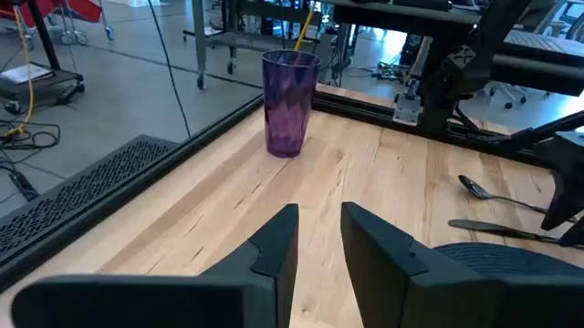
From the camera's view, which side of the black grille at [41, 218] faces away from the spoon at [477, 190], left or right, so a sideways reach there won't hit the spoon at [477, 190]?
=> Left
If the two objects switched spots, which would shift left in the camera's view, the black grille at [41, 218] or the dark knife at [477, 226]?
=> The dark knife
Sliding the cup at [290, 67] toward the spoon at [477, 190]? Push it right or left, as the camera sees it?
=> Right
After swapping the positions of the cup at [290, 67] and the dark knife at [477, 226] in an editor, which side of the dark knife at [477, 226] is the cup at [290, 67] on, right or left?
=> Right
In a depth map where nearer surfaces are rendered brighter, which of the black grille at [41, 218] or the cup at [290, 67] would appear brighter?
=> The cup
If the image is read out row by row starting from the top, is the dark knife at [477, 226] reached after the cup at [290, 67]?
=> Yes
